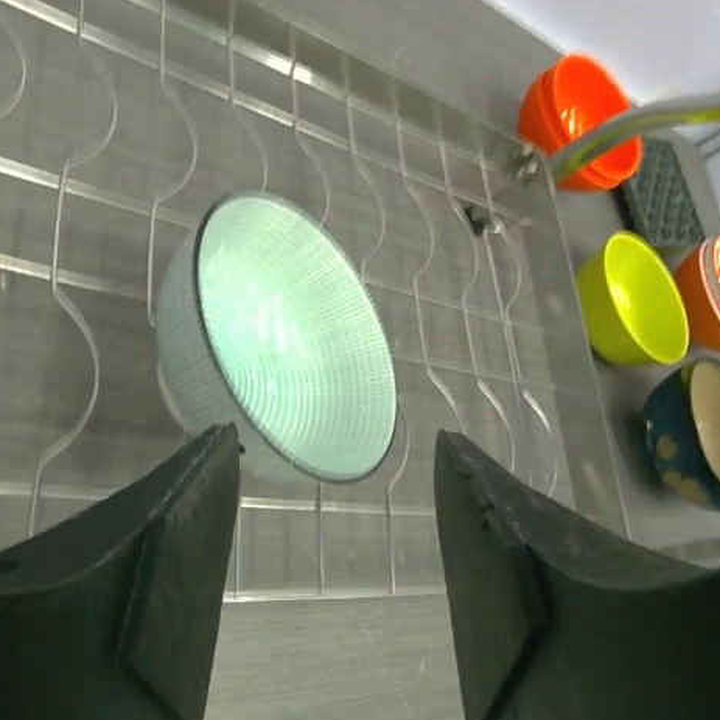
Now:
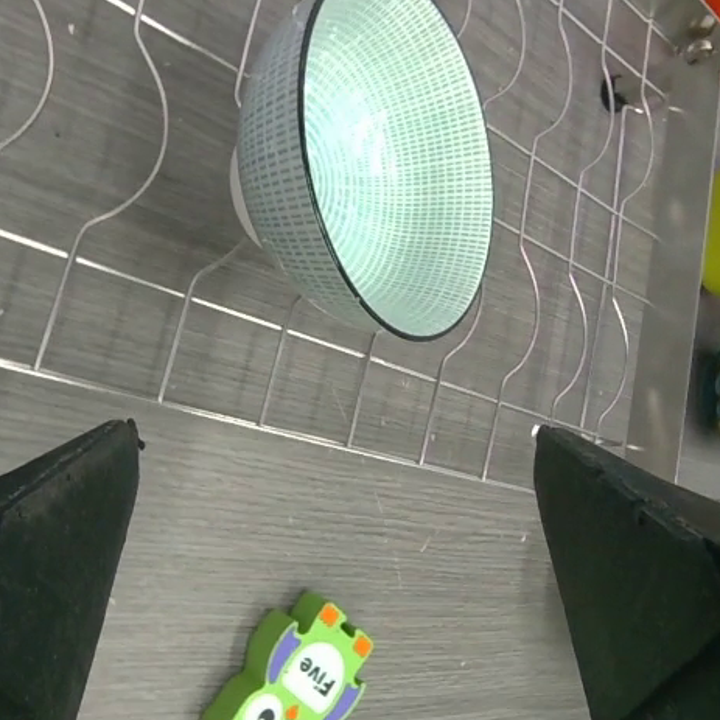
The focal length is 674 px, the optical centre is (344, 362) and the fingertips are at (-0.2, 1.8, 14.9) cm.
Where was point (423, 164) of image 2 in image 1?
[322, 330]
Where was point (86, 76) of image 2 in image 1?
[19, 319]
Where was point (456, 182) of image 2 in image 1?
[354, 338]
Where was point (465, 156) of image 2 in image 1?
[355, 315]
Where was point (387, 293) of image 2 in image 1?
[320, 445]
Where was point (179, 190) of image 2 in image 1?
[121, 394]
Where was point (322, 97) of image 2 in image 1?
[221, 300]
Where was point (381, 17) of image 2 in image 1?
[254, 228]
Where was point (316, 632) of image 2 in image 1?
out of view
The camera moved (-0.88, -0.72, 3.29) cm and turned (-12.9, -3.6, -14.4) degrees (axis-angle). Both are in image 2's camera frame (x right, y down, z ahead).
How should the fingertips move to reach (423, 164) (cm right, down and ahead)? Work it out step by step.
Match in image 1: (322, 330)
Lens distortion: small
Corrected for the turn = (322, 330) rotated by (12.9, 3.6, 14.4) degrees = (393, 176)
Disparity in x = 393 - 423 = -30 px
Pixels from centre = 393 - 344 = 49 px
Depth = (focal length * move right - pixels from centre * move ahead) / disparity = (674 * (-0.88) - 49 * 3.29) / (-30) = (-593.12 - 161.21) / (-30) = -754.33 / (-30) = 25.1 cm
Right of the camera = (x - centre x) * depth / focal length = (423 - 344) * 25.1 / 674 = 2.9 cm
Down from the camera = (y - centre y) * depth / focal length = (164 - 362) * 25.1 / 674 = -7.4 cm
From the fingertips = (right, down, depth) - fingertips = (2.9, -7.4, 25.1) - (-0.2, 1.8, 14.9) = (3.1, -9.2, 10.2) cm
Would the fingertips close on that exact spot? no
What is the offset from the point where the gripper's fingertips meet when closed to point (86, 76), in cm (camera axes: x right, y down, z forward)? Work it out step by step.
Match in image 1: (19, 319)
Lens distortion: small, but there's too little parallax to triangulate reliably
Depth by eye ~ 24.7 cm
Right of the camera = (x - centre x) * depth / focal length = (86 - 344) * 24.7 / 674 = -9.5 cm
Down from the camera = (y - centre y) * depth / focal length = (76 - 362) * 24.7 / 674 = -10.5 cm
From the fingertips = (right, down, depth) - fingertips = (-9.5, -10.5, 24.7) - (-0.2, 1.8, 14.9) = (-9.3, -12.3, 9.8) cm
Would the fingertips close on that exact spot? no
